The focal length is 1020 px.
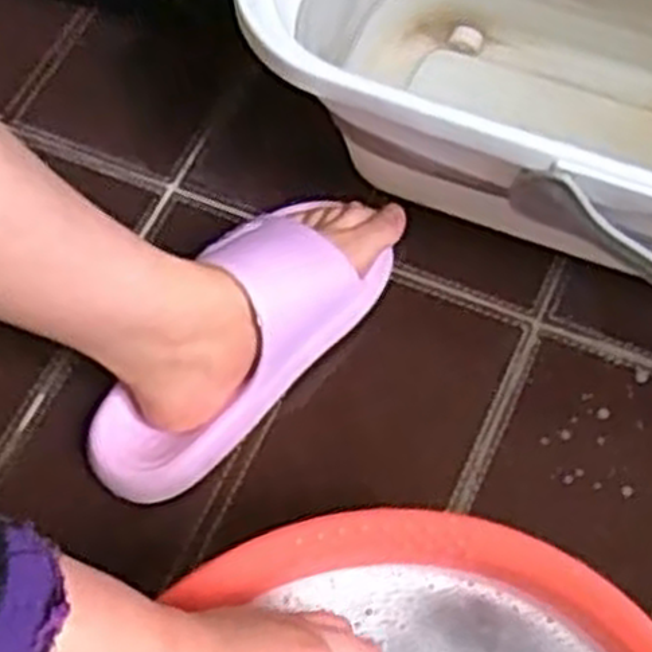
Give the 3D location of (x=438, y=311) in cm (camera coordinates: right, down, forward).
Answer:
(8.3, -1.1, 74.7)

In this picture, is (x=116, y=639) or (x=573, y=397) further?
(x=573, y=397)

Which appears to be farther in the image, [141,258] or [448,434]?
[448,434]

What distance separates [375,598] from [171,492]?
7.39 inches

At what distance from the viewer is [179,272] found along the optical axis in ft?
2.178

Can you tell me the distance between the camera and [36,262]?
554mm

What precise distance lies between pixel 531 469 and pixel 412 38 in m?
0.344

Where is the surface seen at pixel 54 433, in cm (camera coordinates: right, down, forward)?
(-18.8, 7.6, 74.5)

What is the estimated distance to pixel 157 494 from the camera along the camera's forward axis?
69.8cm

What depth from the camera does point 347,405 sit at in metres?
0.726

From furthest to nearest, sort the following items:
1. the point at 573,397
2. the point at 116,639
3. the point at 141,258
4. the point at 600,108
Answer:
the point at 600,108 → the point at 573,397 → the point at 141,258 → the point at 116,639

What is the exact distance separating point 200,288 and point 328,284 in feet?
0.296

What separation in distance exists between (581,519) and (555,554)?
138mm

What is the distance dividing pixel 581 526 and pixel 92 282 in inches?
13.60

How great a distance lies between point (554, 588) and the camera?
0.534m

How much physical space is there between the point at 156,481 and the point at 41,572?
12.18 inches

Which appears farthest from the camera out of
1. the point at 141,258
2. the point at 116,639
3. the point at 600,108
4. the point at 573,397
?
the point at 600,108

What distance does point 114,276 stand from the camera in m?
0.609

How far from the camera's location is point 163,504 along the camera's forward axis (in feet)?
2.292

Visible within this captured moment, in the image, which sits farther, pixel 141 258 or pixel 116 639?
pixel 141 258

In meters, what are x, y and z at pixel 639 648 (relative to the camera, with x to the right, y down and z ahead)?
(0.163, 0.169, 0.512)

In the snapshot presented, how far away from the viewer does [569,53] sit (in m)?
0.781

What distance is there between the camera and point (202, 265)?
0.680 meters
